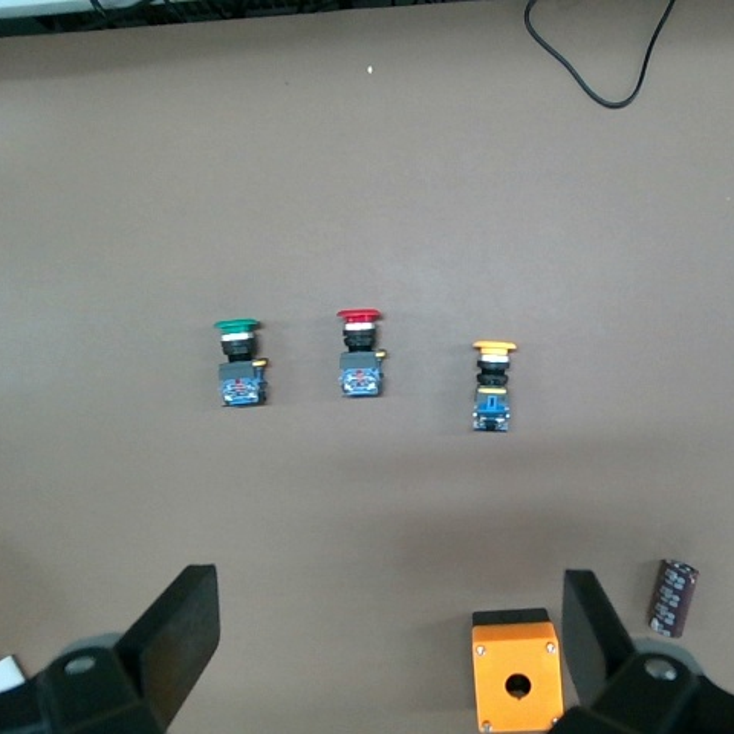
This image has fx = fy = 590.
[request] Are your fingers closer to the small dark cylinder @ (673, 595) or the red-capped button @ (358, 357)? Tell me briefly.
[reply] My pick is the red-capped button.
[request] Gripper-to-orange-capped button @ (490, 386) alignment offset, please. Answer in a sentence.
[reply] Move 6.3 cm to the right and 0.3 cm up to align with the orange-capped button @ (490, 386).
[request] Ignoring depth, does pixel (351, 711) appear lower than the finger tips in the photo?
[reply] Yes.
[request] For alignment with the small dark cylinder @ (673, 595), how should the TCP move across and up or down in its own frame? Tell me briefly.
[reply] Go 22.6 cm to the right and 18.3 cm down.
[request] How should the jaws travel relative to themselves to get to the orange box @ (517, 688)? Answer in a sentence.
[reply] Move the gripper 8.4 cm to the right, 25.2 cm down and 31.1 cm forward.
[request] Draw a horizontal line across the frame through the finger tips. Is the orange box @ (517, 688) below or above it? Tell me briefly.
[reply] The orange box @ (517, 688) appears below the finger tips in the frame.
